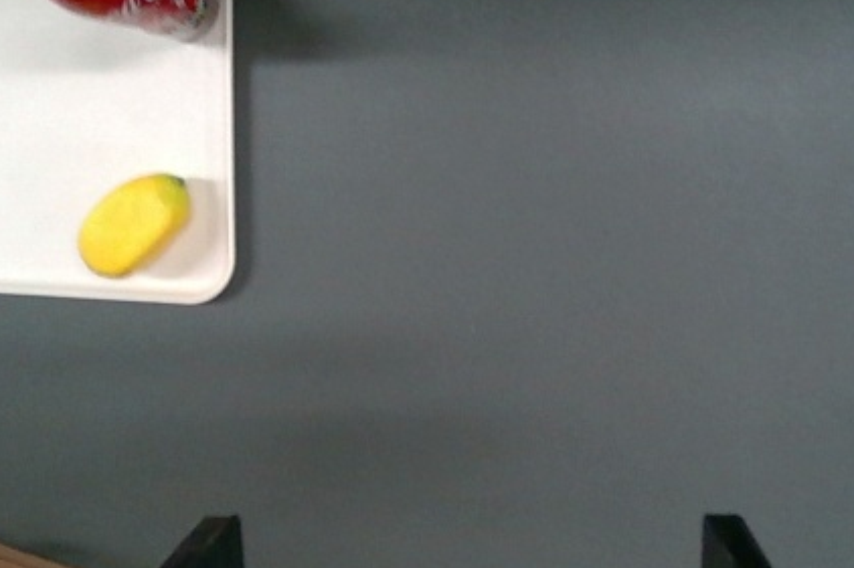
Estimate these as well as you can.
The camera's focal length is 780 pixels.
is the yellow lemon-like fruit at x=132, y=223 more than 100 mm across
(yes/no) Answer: No
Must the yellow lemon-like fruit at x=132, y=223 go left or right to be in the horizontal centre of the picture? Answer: right
